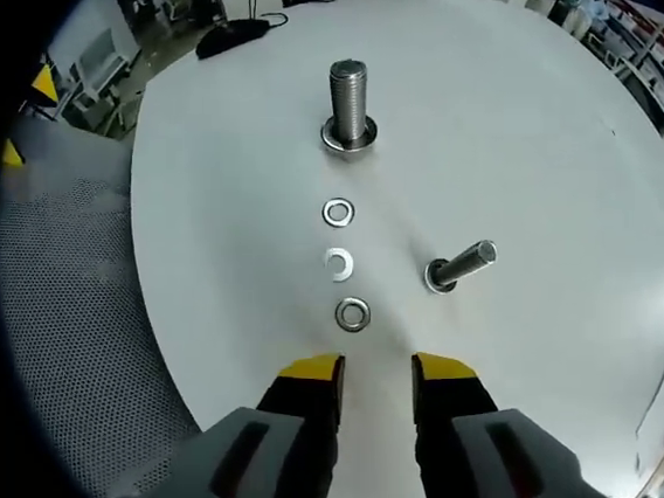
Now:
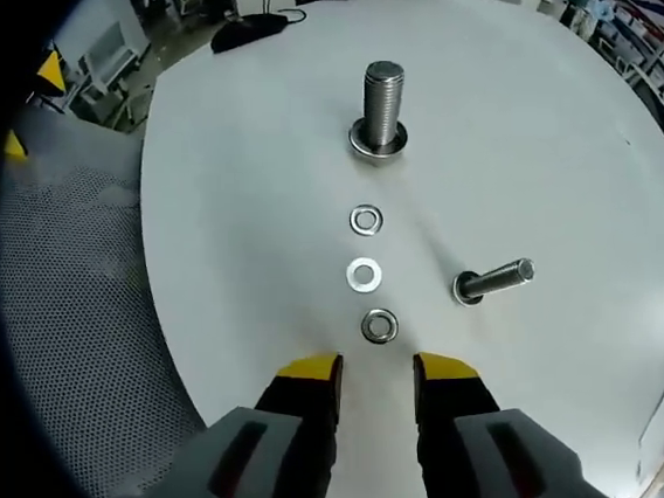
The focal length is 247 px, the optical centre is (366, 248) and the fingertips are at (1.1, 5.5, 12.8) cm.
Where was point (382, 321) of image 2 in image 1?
[355, 310]
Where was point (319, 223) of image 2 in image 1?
[294, 218]
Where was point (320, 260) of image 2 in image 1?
[296, 252]
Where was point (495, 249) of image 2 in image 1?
[465, 236]
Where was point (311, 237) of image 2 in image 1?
[287, 232]
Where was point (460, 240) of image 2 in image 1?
[432, 228]
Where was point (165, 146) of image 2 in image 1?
[154, 151]
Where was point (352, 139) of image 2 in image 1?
[324, 136]
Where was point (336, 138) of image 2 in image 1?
[310, 136]
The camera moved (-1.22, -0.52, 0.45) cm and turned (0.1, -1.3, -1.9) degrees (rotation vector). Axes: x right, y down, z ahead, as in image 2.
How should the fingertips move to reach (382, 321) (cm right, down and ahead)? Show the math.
Match in image 1: (355, 310)
Lens distortion: small
With the camera's turn undone = (355, 310) rotated by (-0.1, 1.3, 1.9) degrees = (359, 310)
Parallax in x = 359 - 382 = -23 px
Pixels from centre = 359 - 366 = -7 px
Depth = (focal length · move right - pixels from centre · move ahead) / parallax = (247 · (-1.22) - (-7) · 0.45) / (-23) = (-301.34 - (-3.15)) / (-23) = -298.19 / (-23) = 13.0 cm
Right of the camera ≈ 0.9 cm
Down from the camera ≈ 4.0 cm
From the fingertips = (right, down, depth) - fingertips = (0.9, 4.0, 13.0) - (1.1, 5.5, 12.8) = (-0.2, -1.5, 0.2) cm
Would the fingertips close on that exact spot? maybe
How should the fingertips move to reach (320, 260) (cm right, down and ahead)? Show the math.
Match in image 1: (296, 252)
Lens distortion: too large to triangulate
Depth by eye ≈ 13.5 cm
Right of the camera = (x - centre x) · depth / focal length = (320 - 366) · 13.5 / 247 = -2.5 cm
Down from the camera = (y - centre y) · depth / focal length = (260 - 248) · 13.5 / 247 = 0.7 cm
From the fingertips = (right, down, depth) - fingertips = (-2.5, 0.7, 13.5) - (1.1, 5.5, 12.8) = (-3.6, -4.8, 0.7) cm
Would the fingertips close on that exact spot? no
